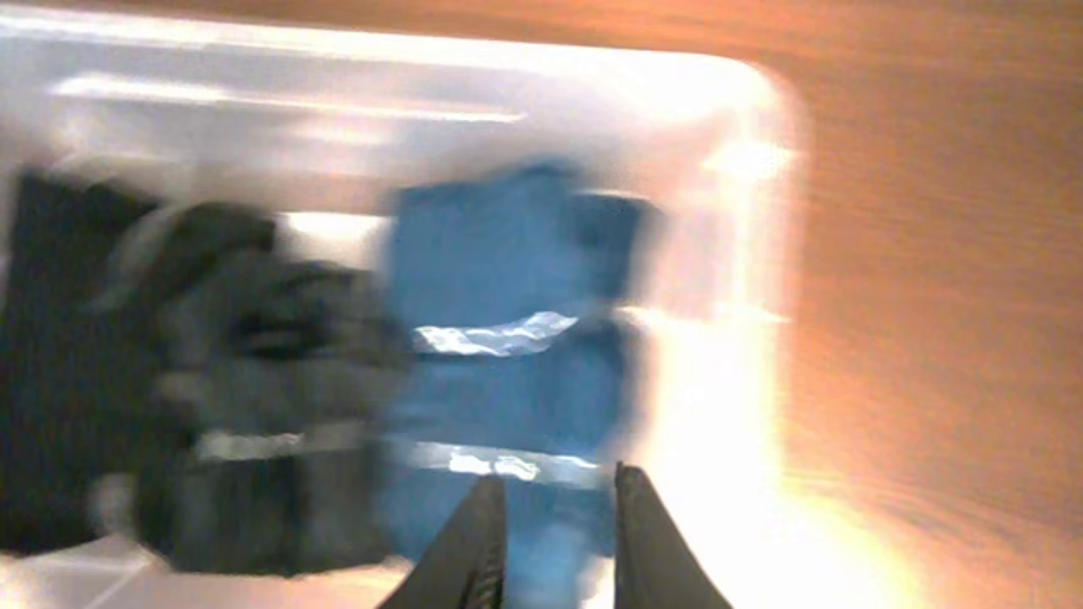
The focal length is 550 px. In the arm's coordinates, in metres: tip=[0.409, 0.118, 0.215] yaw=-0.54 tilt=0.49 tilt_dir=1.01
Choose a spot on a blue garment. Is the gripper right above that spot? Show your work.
Blue garment: pixel (506, 354)
Where the gripper would land: (535, 400)
Error right in the picture ≈ -0.013 m
Error up in the picture ≈ 0.021 m
Picture right, in the arm's axes = (cos(yaw), sin(yaw)) = (cos(-0.54), sin(-0.54)) = (0.858, -0.514)
Picture up, in the arm's axes = (-sin(yaw), cos(yaw)) = (0.514, 0.858)
Move = error right × picture right + error up × picture up = -0.013 × (0.858, -0.514) + 0.021 × (0.514, 0.858) = (0.000, 0.025) m
New position = tip + move = (0.409, 0.118) + (0.000, 0.025) = (0.409, 0.143) m
Distance to move = √(0.000² + 0.025²) = 0.025 m
Lined up (within 0.02 m)? 0.025 ≥ 0.02, so no
